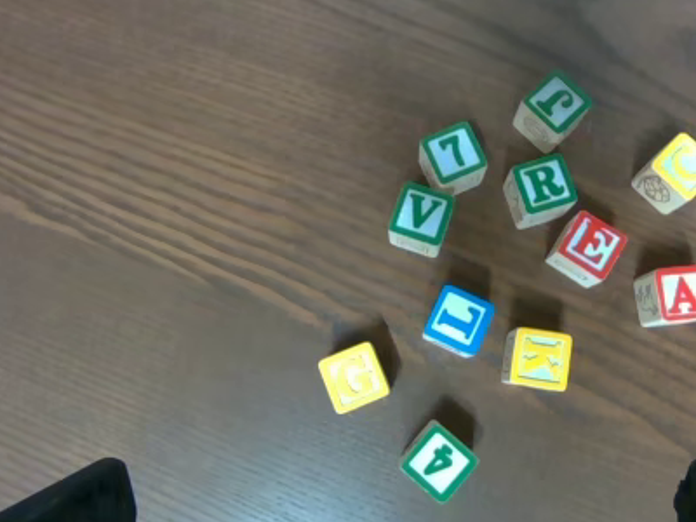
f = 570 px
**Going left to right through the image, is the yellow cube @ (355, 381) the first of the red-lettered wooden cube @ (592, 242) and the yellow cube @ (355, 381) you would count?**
yes

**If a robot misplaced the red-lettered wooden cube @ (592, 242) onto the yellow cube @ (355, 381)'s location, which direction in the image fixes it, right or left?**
right

